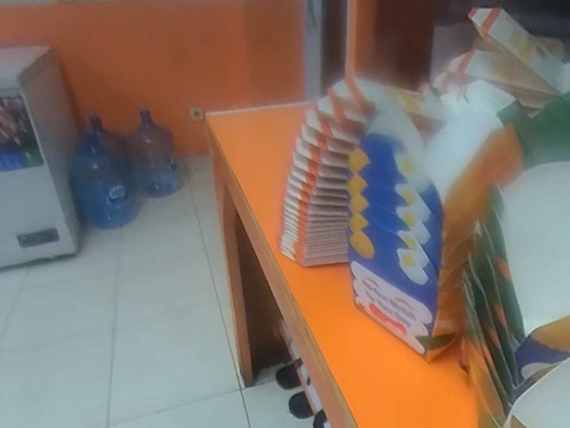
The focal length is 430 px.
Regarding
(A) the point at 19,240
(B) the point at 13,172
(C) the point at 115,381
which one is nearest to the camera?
(C) the point at 115,381

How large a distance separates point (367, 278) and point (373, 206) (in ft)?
0.273

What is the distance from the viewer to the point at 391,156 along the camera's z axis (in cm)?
30.7

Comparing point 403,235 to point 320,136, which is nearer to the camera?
point 403,235

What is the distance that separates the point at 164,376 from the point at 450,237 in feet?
4.391

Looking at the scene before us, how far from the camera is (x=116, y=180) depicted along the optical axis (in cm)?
212.6

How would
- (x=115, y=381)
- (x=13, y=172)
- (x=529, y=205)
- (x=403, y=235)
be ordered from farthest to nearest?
1. (x=13, y=172)
2. (x=115, y=381)
3. (x=403, y=235)
4. (x=529, y=205)

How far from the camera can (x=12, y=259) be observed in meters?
1.936

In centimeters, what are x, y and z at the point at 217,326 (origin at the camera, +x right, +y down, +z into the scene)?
(-24.9, 41.2, 157.6)

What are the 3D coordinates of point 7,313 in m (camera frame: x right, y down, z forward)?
(-1.122, 0.403, 1.732)

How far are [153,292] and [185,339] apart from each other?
33.4 centimetres

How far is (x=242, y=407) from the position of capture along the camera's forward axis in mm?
1271

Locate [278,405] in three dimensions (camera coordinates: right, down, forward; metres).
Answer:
(-0.020, 0.567, 1.269)

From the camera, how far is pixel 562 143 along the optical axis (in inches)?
19.23

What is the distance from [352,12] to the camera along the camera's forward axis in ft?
2.991

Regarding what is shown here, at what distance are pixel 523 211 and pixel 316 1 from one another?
7.017ft

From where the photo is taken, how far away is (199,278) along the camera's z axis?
1818mm

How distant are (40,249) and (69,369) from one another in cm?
67.8

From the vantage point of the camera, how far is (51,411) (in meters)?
1.309

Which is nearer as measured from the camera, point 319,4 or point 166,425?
point 166,425

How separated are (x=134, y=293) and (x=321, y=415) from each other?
1041 mm

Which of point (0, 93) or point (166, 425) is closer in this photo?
point (166, 425)

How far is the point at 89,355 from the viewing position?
1532 millimetres
